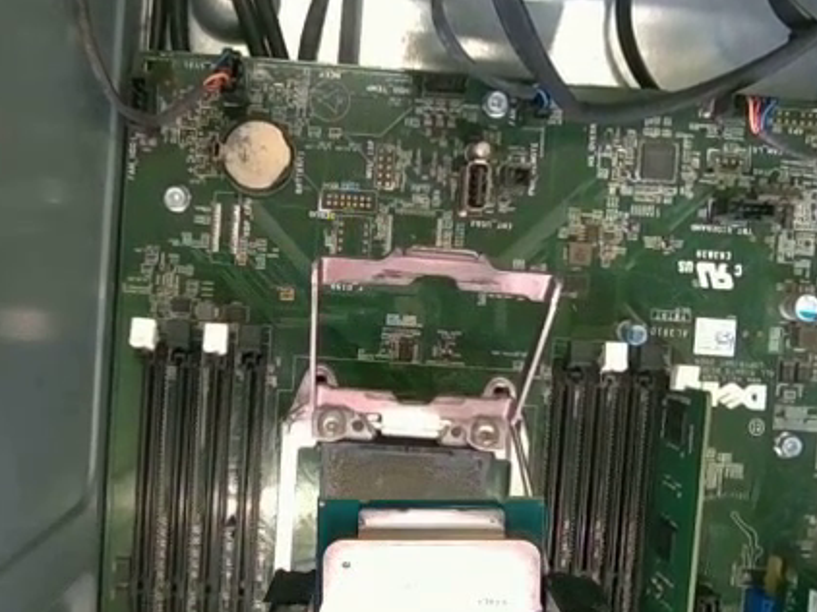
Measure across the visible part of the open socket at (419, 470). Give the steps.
True size ≈ 5.8 cm
Opposite edges: (320, 470), (508, 470)
Size in the image = 508 − 320 = 188 px
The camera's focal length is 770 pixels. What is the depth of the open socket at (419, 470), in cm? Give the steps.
Distance from the camera = focal length × true size / size in the image = 770 × 5.8 / 188 = 23.8 cm
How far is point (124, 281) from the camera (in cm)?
23.3
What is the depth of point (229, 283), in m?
0.235
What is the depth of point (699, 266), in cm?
23.9
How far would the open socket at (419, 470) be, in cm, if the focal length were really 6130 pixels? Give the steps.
Distance from the camera = focal length × true size / size in the image = 6130 × 5.8 / 188 = 189.1 cm
